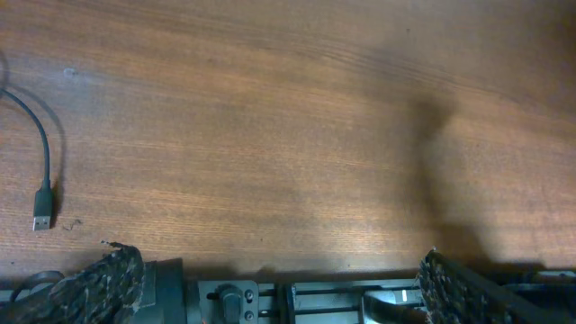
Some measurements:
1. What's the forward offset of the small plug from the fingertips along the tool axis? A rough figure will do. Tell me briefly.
Looks like 17 cm.
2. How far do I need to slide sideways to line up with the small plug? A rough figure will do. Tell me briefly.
24 cm left to line up with the small plug.
